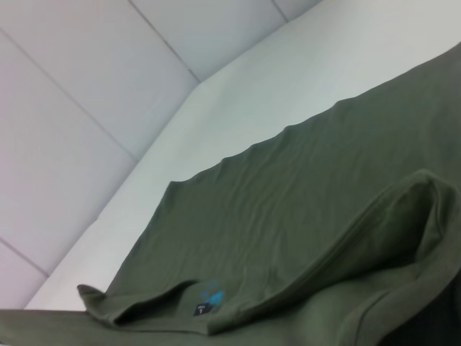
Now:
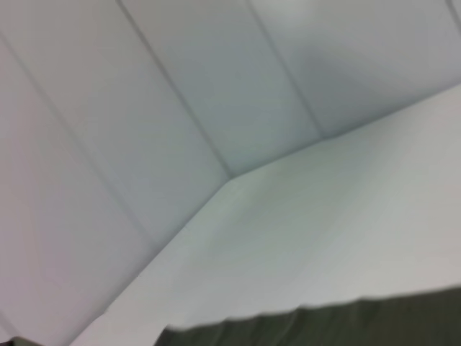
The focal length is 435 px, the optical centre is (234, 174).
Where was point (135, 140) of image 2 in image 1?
[92, 50]
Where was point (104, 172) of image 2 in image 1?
[67, 86]
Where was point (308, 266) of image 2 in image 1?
[282, 124]
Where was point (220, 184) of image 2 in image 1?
[189, 90]
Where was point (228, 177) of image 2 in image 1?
[196, 82]
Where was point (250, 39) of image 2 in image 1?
out of view
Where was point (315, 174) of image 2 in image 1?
[282, 53]
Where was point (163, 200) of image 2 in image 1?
[133, 110]
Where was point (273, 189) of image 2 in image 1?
[242, 79]
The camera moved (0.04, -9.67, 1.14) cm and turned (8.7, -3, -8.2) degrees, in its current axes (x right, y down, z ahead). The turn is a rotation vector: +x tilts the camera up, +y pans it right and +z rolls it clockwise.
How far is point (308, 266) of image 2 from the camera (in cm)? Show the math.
Same point in image 1: (282, 124)
Lens distortion: small
With the camera's turn undone = (282, 124) rotated by (-8.7, 3, 8.2) degrees = (307, 199)
Parallax in y = 199 − 266 = -67 px
Pixels from centre = 199 − 174 = 25 px
Depth = (focal length × move down − pixels from centre × move ahead) ÷ parallax = (435 × (-9.67) − 25 × 1.14) ÷ (-67) = (-4206.45 − 28.5) ÷ (-67) = -4234.95 ÷ (-67) = 63.2 cm
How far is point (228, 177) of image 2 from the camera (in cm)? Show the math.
Same point in image 1: (196, 82)
Lens distortion: small
With the camera's turn undone = (196, 82) rotated by (-8.7, 3, 8.2) degrees = (228, 147)
Parallax in y = 147 − 177 = -30 px
Pixels from centre = 147 − 174 = -27 px
Depth = (focal length × move down − pixels from centre × move ahead) ÷ parallax = (435 × (-9.67) − (-27) × 1.14) ÷ (-30) = (-4206.45 − (-30.78)) ÷ (-30) = -4175.67 ÷ (-30) = 139.2 cm
